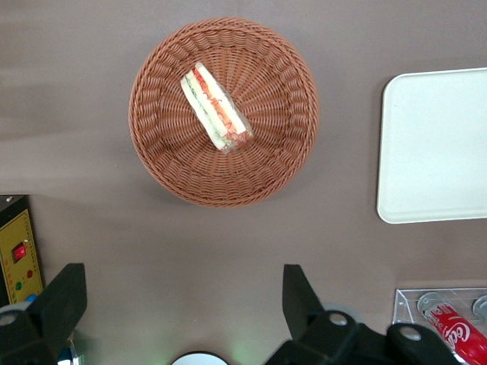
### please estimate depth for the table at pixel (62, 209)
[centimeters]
It's about 62.7 centimeters away.

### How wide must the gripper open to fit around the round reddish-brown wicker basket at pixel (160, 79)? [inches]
I'd put it at 11.4 inches.

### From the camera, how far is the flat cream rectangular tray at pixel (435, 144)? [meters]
It's about 0.579 meters away.

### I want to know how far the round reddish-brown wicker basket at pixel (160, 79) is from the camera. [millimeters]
Roughly 537 millimeters.

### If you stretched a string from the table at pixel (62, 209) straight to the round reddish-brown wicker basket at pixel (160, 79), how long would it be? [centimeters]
They're about 30.9 centimeters apart.

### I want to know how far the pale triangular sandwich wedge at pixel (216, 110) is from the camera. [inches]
Around 18.5 inches.

